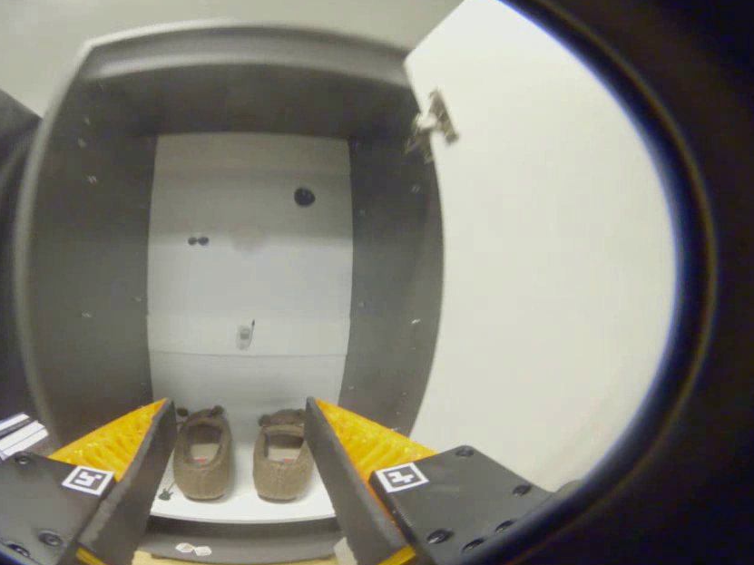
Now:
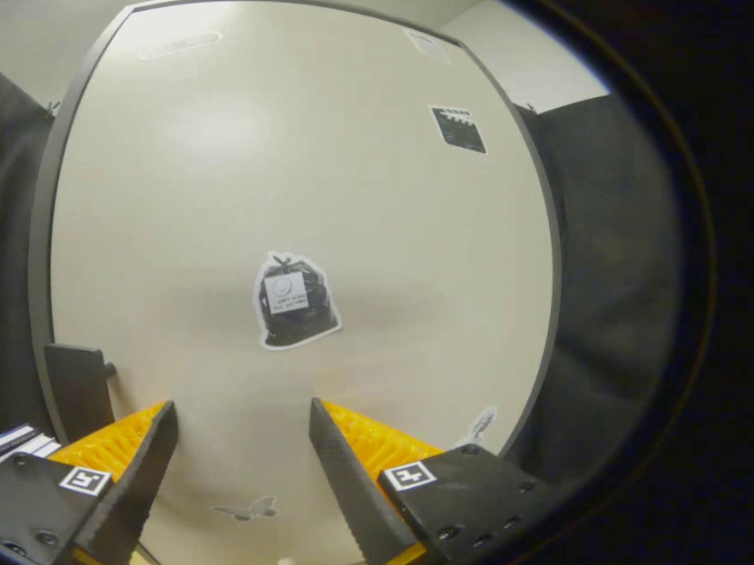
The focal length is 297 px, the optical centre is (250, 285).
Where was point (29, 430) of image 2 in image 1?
[25, 417]
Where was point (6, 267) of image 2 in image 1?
[6, 269]
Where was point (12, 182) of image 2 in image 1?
[12, 190]
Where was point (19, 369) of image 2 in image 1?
[16, 364]
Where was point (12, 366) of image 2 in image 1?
[9, 361]
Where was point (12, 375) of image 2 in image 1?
[9, 369]
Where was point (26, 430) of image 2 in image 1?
[22, 417]
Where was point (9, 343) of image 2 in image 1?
[7, 339]
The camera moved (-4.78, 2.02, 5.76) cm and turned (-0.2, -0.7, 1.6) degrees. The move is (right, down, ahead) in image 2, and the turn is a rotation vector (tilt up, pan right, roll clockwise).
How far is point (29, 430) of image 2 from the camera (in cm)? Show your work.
Match in image 1: (25, 417)
Lens distortion: too large to triangulate
Depth by eye: about 39.4 cm
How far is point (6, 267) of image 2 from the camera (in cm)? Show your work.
Match in image 1: (6, 269)
Lens distortion: too large to triangulate
Depth by eye: about 56.8 cm
